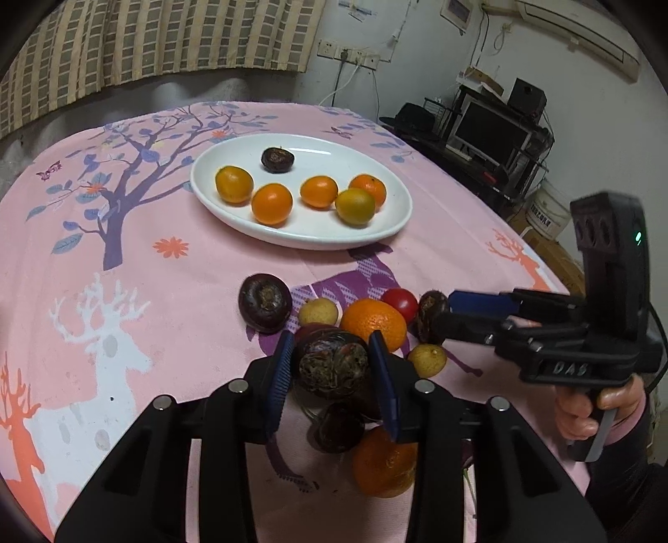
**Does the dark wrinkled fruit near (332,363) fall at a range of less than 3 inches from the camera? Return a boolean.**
false

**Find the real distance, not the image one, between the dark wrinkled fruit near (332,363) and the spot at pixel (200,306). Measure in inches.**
approximately 4.5 inches

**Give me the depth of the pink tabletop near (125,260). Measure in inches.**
approximately 6.7 inches

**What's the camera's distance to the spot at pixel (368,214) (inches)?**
approximately 9.8 inches

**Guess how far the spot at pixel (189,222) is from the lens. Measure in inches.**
approximately 8.7 inches

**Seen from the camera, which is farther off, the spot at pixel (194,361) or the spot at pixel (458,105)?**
the spot at pixel (458,105)

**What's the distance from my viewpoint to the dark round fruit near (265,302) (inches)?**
approximately 6.3 inches

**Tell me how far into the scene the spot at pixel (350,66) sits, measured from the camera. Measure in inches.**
approximately 36.5 inches

